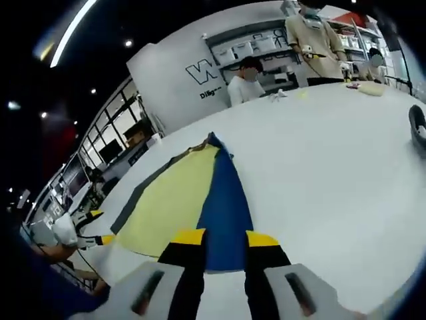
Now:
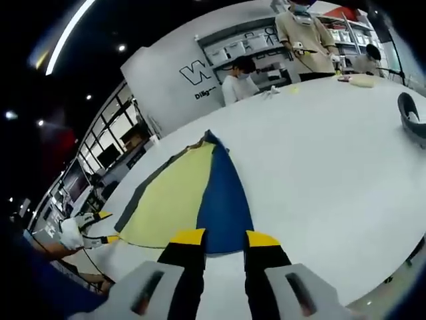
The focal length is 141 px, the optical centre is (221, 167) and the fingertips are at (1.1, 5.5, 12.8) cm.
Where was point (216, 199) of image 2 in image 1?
[218, 203]
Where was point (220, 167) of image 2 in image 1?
[223, 172]
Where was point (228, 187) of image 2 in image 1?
[230, 193]
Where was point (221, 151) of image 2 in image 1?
[225, 156]
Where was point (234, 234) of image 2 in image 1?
[235, 240]
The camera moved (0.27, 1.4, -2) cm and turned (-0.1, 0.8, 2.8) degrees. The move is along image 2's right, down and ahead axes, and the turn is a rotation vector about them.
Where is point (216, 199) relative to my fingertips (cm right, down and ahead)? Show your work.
In image 1: (218, 203)
Lens distortion: too large to triangulate
Depth ~ 24.6 cm
Right of the camera = (x - centre x) * depth / focal length = (216 - 221) * 24.6 / 141 = -0.9 cm
Down from the camera = (y - centre y) * depth / focal length = (199 - 167) * 24.6 / 141 = 5.6 cm
Offset = (right, down, depth) - fingertips = (-0.9, 5.6, 24.6) - (1.1, 5.5, 12.8) = (-2.0, 0.1, 11.8) cm
Would the fingertips close on that exact spot? no
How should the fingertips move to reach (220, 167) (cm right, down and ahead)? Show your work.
In image 1: (223, 172)
Lens distortion: small
With the camera's turn undone = (223, 172) rotated by (0.1, -0.8, -2.8) degrees = (221, 172)
Shift in y = 172 - 167 = 5 px, too small to triangulate
Depth ~ 31.7 cm
Right of the camera ~ -0.1 cm
Down from the camera ~ 0.1 cm
Offset = (right, down, depth) - fingertips = (-0.1, 0.1, 31.7) - (1.1, 5.5, 12.8) = (-1.2, -5.4, 18.9) cm
Would the fingertips close on that exact spot? no
